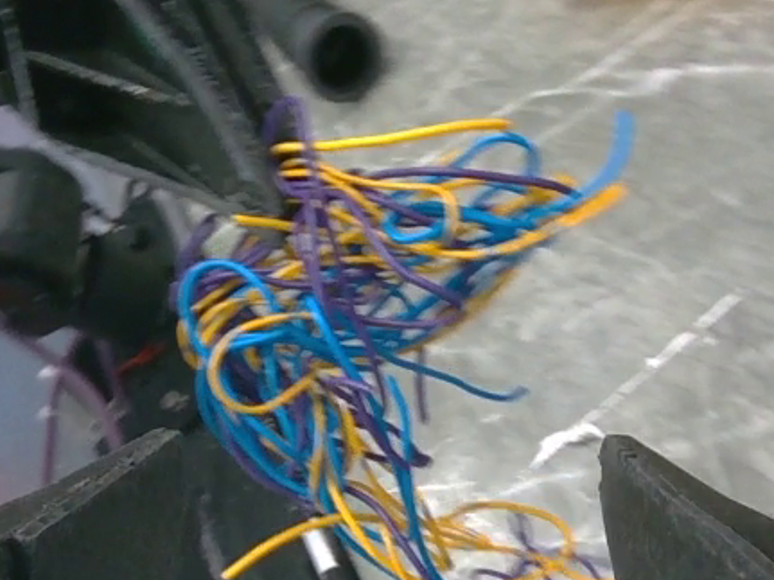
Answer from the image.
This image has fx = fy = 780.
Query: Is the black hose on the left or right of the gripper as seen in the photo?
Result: Left
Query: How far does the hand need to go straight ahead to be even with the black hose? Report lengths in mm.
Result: 364 mm
